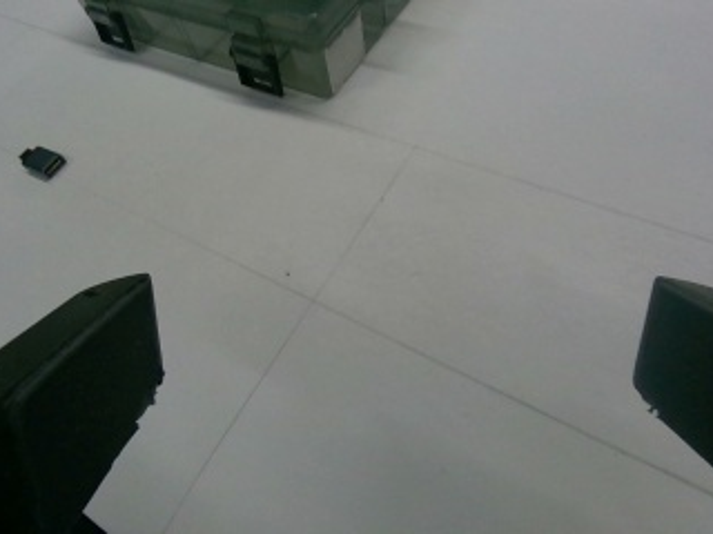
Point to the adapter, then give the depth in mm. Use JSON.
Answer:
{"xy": [43, 163], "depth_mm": 258}

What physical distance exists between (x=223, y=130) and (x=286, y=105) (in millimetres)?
36

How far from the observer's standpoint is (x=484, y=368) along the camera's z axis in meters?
0.181

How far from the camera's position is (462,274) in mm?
201

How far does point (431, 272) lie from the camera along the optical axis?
20.3cm

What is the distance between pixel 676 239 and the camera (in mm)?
196

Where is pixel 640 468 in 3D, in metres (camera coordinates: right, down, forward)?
(0.093, 0.066, 0.158)

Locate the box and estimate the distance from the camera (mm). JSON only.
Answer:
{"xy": [248, 34], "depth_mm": 237}

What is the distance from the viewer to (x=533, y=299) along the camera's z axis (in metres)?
0.192

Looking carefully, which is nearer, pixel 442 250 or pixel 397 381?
pixel 397 381

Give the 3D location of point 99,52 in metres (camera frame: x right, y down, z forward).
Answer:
(-0.169, -0.142, 0.314)

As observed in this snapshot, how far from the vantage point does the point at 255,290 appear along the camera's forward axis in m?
0.210

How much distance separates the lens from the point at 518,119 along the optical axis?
23.9 centimetres

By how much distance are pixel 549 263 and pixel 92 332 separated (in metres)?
0.174

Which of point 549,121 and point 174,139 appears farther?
point 174,139

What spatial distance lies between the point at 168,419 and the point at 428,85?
0.205 metres

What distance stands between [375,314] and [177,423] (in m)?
0.088

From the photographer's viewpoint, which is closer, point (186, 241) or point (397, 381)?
point (397, 381)

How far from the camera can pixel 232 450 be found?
0.177 m
